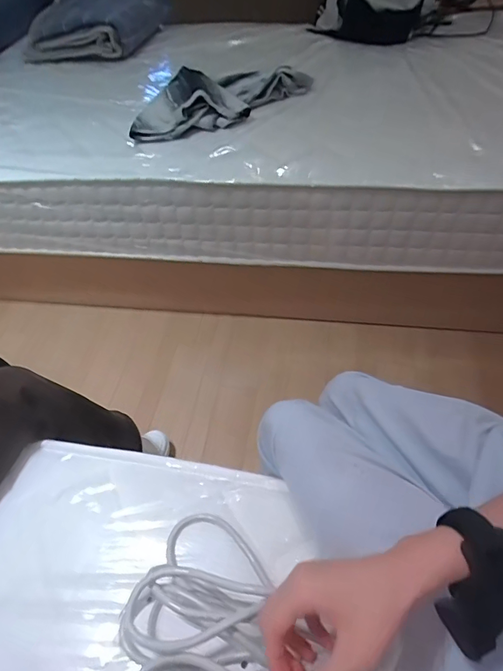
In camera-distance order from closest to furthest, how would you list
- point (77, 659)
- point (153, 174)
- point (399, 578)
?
1. point (399, 578)
2. point (77, 659)
3. point (153, 174)

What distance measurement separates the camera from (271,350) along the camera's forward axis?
135.6 centimetres

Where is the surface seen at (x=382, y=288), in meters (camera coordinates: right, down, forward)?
(0.373, -0.133, 1.198)

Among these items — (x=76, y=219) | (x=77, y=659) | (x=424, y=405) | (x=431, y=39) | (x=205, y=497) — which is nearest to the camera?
(x=77, y=659)

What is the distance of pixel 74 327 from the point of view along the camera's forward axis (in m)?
1.309

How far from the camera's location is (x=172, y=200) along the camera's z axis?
3.404 ft

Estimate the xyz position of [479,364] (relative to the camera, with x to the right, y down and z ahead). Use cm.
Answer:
(70.0, 9.0, 129.0)

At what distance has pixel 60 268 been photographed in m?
1.282

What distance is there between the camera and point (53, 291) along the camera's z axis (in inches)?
54.13

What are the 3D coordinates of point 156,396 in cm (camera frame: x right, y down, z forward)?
(-30.7, 19.8, 135.6)

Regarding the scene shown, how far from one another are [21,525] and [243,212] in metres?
0.780

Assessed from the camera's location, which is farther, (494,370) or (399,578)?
(494,370)

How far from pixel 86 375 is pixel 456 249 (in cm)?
110.9

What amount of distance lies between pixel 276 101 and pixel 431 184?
53.4cm

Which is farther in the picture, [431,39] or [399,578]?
[431,39]

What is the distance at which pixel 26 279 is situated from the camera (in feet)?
4.430

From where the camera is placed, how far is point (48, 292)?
1.389 metres

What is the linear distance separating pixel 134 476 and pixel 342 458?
0.263 m

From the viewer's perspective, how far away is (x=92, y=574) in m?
0.463

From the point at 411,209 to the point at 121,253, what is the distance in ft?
2.500

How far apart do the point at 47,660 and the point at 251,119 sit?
117.5cm

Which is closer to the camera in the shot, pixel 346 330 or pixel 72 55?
pixel 346 330

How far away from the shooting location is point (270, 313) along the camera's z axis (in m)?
1.314
